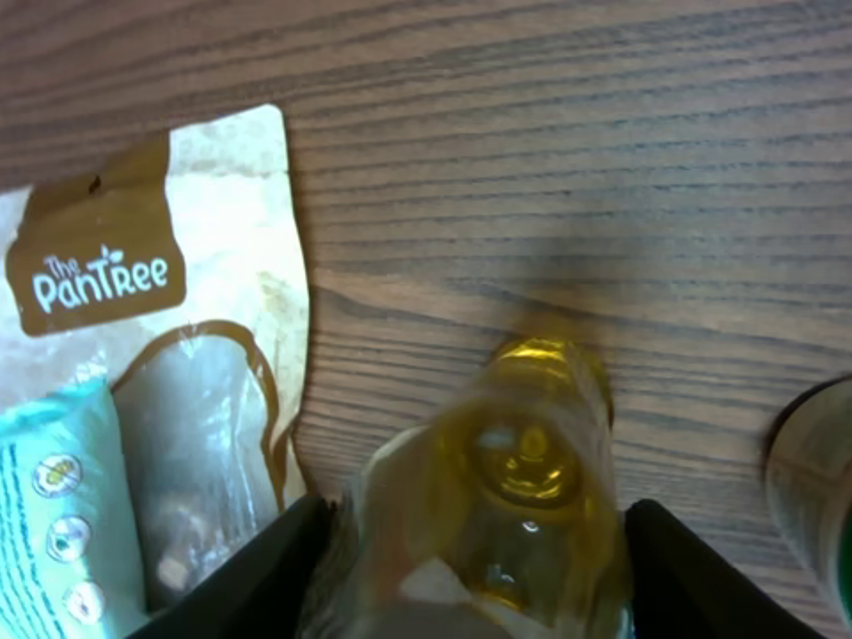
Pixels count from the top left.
Discarding the one that sits lower in the picture, which of the teal packet near (36, 558) or the brown-and-cream snack pouch near (128, 265) is kept?

the brown-and-cream snack pouch

To bring the brown-and-cream snack pouch near (128, 265) to the middle of the view, should the image content be dragged right or left?

right

